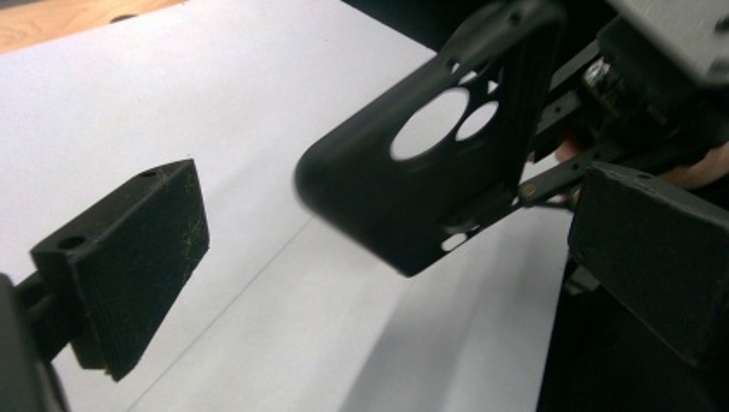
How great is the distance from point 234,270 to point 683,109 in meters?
0.25

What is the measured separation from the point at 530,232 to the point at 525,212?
2.5 centimetres

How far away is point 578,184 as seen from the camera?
17.7 centimetres

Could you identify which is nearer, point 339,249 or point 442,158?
point 442,158

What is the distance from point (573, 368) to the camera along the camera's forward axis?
0.894 feet

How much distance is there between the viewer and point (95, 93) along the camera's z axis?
0.32m

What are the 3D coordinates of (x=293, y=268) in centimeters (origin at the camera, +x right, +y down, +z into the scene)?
(-5.0, 4.4, 26.3)

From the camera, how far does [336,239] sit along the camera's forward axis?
0.943 feet

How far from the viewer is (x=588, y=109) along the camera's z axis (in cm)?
18.6

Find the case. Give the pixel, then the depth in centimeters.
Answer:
(404, 184), 13.1 centimeters

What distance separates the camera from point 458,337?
0.26 m

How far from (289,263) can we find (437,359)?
4.74 inches

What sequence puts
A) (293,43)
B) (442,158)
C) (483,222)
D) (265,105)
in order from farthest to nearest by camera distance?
1. (293,43)
2. (265,105)
3. (483,222)
4. (442,158)

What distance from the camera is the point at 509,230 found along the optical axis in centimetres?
34.3

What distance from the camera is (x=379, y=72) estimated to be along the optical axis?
45.3 cm

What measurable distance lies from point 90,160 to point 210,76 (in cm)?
14.4

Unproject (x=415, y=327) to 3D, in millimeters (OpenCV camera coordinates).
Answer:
(35, 84, 259)

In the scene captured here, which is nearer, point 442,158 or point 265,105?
point 442,158
